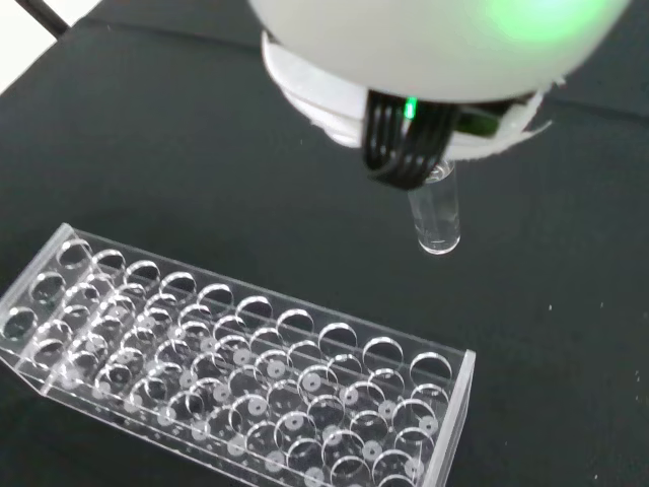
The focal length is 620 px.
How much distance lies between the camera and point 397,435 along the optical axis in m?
0.315

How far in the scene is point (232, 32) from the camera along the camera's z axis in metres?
0.589

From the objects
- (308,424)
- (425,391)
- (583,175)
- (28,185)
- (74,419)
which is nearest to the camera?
(425,391)

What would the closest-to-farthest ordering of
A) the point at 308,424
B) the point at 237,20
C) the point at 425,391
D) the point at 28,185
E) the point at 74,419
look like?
the point at 425,391 < the point at 308,424 < the point at 74,419 < the point at 28,185 < the point at 237,20

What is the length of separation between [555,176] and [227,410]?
276mm

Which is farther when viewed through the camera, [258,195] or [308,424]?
[258,195]

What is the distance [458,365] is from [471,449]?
0.072m

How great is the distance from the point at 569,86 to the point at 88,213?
386mm

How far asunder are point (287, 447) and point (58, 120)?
364 mm

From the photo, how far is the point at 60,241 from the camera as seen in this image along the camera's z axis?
36.3 centimetres

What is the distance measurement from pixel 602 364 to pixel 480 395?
7.2 centimetres

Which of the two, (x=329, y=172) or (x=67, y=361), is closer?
(x=67, y=361)

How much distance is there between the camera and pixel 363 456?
325 mm

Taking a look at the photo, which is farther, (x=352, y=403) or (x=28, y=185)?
(x=28, y=185)

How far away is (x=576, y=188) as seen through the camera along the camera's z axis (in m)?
0.433

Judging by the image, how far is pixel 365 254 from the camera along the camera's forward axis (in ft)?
1.376

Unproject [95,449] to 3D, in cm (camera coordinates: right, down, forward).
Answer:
(-13.3, 11.8, 35.9)

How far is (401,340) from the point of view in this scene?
30.5 centimetres

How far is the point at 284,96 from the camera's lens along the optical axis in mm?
526

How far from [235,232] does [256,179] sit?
0.171 ft

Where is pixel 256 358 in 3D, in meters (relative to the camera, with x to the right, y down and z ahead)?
(-0.040, 0.064, 0.344)

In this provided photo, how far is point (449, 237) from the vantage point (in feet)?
1.329

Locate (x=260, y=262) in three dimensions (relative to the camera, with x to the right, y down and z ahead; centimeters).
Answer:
(-4.6, 1.2, 42.6)
